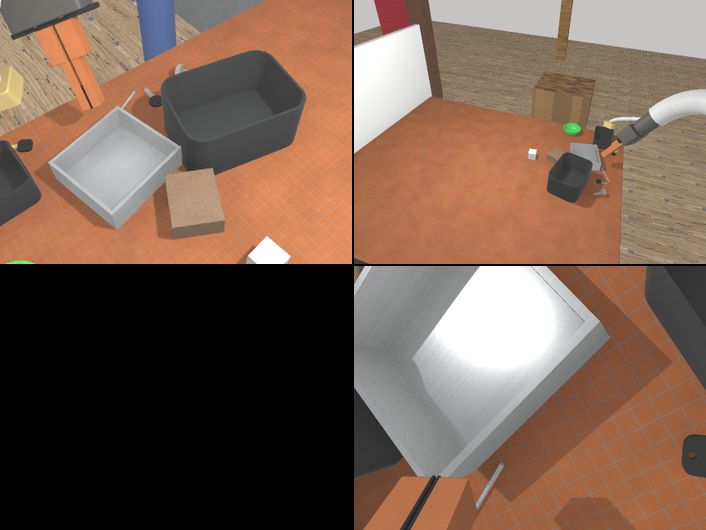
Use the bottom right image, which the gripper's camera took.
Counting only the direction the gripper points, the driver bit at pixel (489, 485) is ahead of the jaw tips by 0.039 meters.
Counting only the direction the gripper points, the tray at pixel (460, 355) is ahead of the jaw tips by 0.083 meters.
